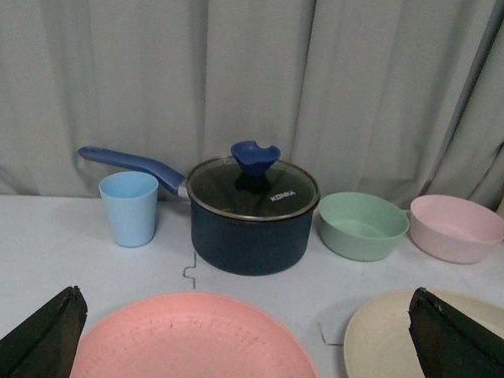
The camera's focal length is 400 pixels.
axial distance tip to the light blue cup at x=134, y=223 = 36.8 cm.
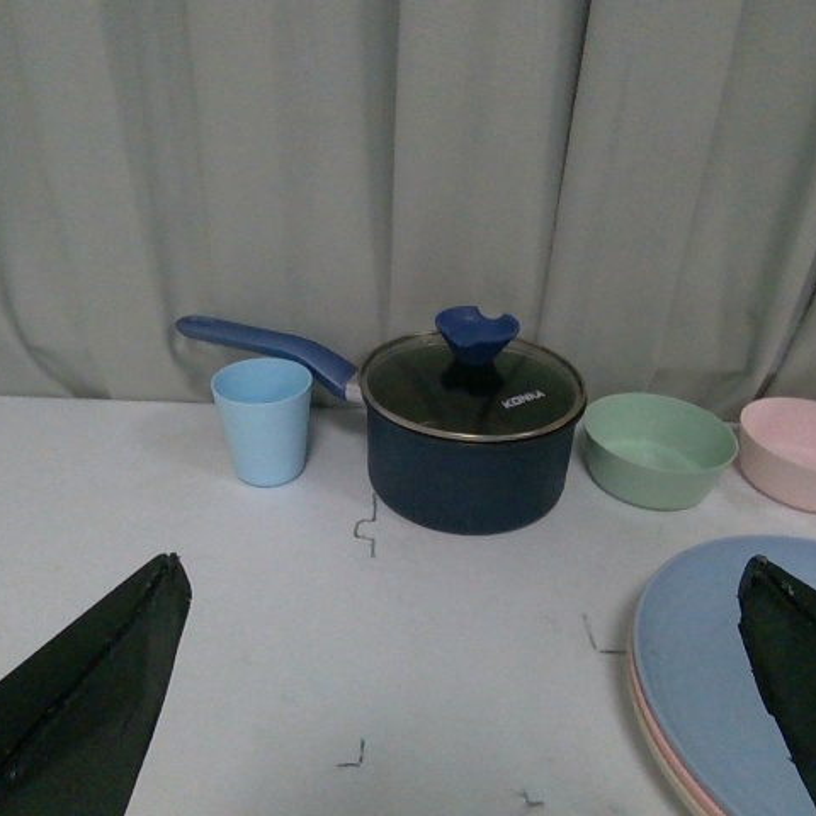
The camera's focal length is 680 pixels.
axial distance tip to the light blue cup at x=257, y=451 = 36.5 cm.
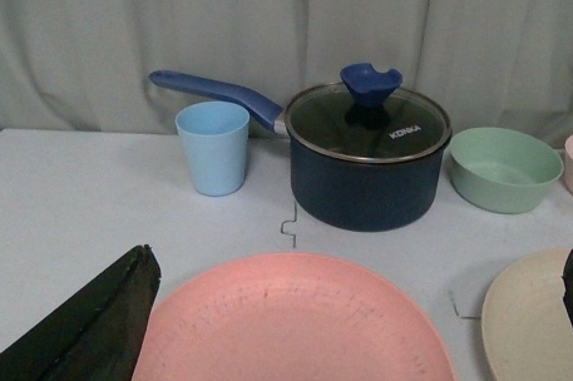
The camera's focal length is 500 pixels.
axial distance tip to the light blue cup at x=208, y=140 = 36.0 cm.
